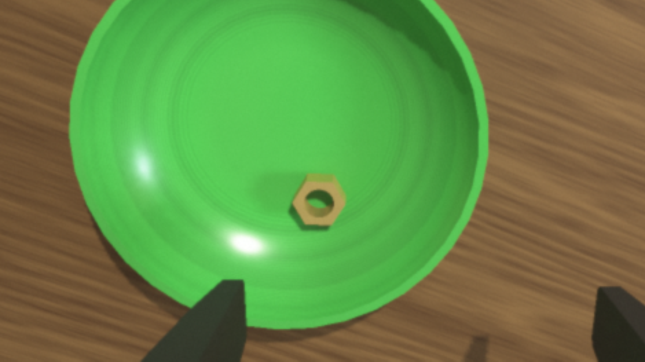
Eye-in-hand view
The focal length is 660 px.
What is the Euclidean distance from the gripper fingertips to the bowl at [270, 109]?
A: 92 millimetres
B: 160 millimetres
C: 52 millimetres
D: 30 millimetres
A: 92 millimetres
Is the target, the nut, left or right of where the fingers are?
A: left
B: right
A: left
Robot: what's my move to the spot at [179, 80] in my own frame, on all axes?
A: 80 millimetres left; 47 millimetres up; 65 millimetres forward
B: 80 millimetres left; 47 millimetres down; 65 millimetres forward
C: 80 millimetres right; 47 millimetres up; 65 millimetres forward
D: 80 millimetres right; 47 millimetres down; 65 millimetres forward
A: 80 millimetres left; 47 millimetres up; 65 millimetres forward
Could you work out how far sideways the hand needs to shift to line up with the spot at [623, 245]?
A: 82 millimetres left
B: 82 millimetres right
B: 82 millimetres right
Ignoring left-right and up-down, how far ahead of the fingers along the approach axis is the nut?
A: 62 millimetres
B: 36 millimetres
A: 62 millimetres
